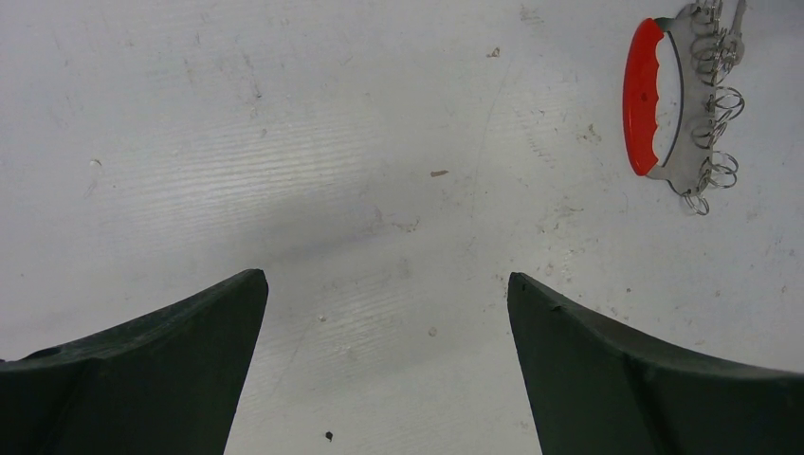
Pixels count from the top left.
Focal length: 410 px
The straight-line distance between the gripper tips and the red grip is 28.2 cm.
